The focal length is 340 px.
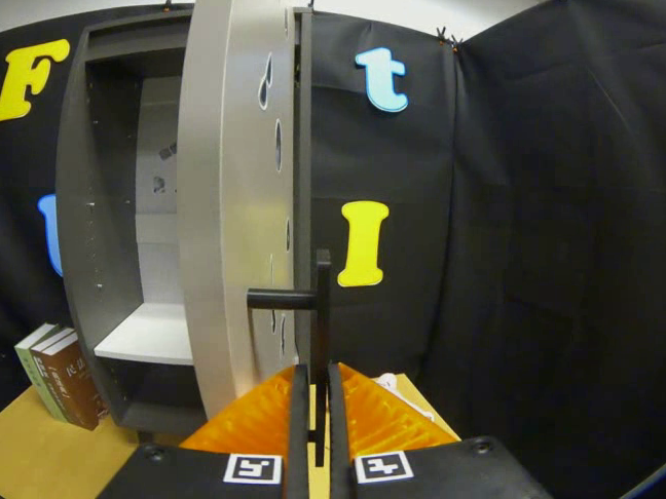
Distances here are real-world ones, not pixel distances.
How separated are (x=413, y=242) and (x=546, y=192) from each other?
546 mm

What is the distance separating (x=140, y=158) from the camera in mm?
628

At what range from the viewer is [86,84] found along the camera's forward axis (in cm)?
35.4

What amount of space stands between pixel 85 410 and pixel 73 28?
3.922 ft

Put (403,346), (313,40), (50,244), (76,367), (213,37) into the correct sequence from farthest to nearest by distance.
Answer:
(403,346), (313,40), (50,244), (76,367), (213,37)

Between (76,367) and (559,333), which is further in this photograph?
(559,333)

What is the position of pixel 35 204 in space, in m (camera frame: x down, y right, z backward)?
(-0.117, -0.795, -0.634)

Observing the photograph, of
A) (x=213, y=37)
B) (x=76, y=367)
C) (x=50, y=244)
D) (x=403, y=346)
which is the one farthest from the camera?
(x=403, y=346)

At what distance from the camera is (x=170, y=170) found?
0.661 meters

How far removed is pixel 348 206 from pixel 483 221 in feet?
1.605

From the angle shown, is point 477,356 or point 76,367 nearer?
point 76,367

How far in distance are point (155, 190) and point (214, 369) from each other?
676 millimetres

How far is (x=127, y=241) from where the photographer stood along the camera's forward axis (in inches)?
24.43

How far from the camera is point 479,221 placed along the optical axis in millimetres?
1145

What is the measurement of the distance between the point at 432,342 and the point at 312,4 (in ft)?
5.371

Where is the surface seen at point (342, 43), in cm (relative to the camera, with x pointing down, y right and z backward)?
(-83.1, 4.4, -98.3)

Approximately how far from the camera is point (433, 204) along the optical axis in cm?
123.0

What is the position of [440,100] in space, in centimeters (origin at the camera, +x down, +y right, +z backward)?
(-66.0, 42.9, -115.0)

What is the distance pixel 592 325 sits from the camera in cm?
65.0

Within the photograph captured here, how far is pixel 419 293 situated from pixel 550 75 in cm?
101.6

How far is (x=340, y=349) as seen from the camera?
1.272 meters

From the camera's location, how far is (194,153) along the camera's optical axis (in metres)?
0.105

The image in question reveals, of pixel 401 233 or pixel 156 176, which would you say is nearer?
pixel 156 176
